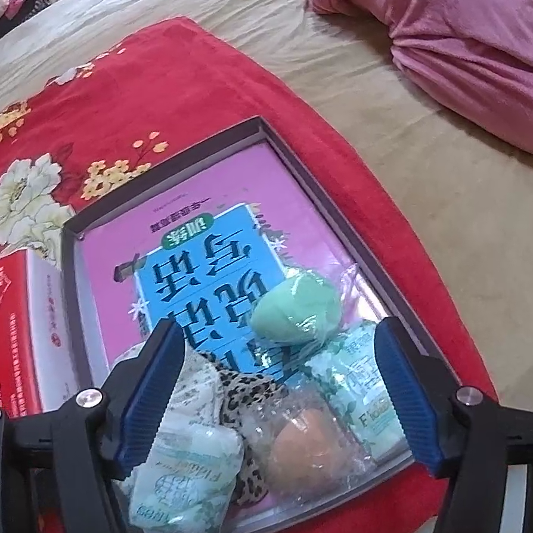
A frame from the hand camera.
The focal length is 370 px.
How long would a straight line from the green sponge at (300,310) to the red box at (22,364) be? Roughly is fine. 7 inches
To pick up the green sponge, how wide is it across? Roughly is fine. 2 inches
Guess how far the green sponge is from the lens. Roughly is fine. 8 inches
